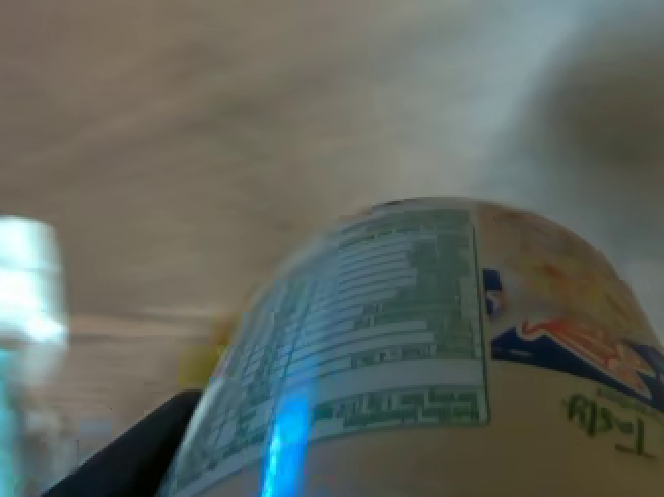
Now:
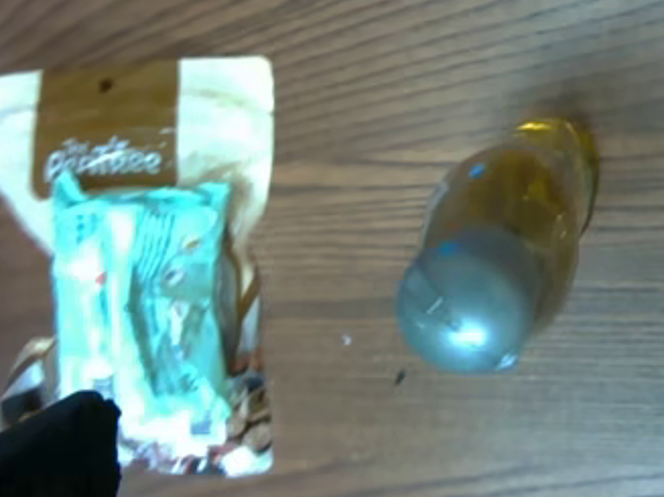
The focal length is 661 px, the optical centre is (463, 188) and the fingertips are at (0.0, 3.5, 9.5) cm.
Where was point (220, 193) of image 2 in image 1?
out of view
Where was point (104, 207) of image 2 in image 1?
out of view
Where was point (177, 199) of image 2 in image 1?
out of view
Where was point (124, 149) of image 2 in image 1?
out of view
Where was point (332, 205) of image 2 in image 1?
[112, 353]
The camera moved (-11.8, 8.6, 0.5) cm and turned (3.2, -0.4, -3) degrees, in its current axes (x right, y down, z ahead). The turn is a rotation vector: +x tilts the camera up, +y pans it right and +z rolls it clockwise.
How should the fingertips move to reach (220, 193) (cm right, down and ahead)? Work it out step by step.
Match in image 1: out of view, so can't triangulate
Depth by eye: about 30.8 cm
Right of the camera = (x - centre x) * depth / focal length = (220 - 463) * 30.8 / 661 = -11.3 cm
Down from the camera = (y - centre y) * depth / focal length = (193 - 188) * 30.8 / 661 = 0.2 cm
From the fingertips = (right, down, depth) - fingertips = (-11.3, 0.2, 30.8) - (0.0, 3.5, 9.5) = (-11.3, -3.3, 21.3) cm
Would the fingertips close on that exact spot? no
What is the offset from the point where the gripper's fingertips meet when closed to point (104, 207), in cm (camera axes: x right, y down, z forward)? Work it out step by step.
Match in image 1: out of view, so can't triangulate
Depth by eye: about 28.6 cm
Right of the camera: about -15.7 cm
Down from the camera: about 0.9 cm
From the fingertips = (right, down, depth) - fingertips = (-15.7, 0.9, 28.6) - (0.0, 3.5, 9.5) = (-15.7, -2.6, 19.1) cm
Would the fingertips close on that exact spot? no
